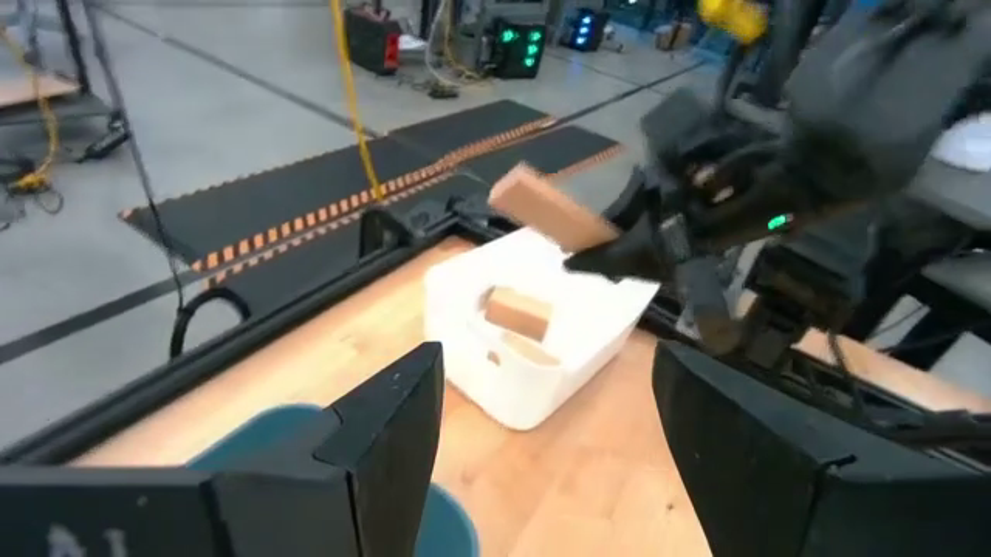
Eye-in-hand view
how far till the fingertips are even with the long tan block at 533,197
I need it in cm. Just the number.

21.5

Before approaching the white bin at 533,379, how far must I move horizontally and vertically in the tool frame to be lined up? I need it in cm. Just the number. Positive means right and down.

[1.3, 12.9]

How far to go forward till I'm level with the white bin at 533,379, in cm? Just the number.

21.3

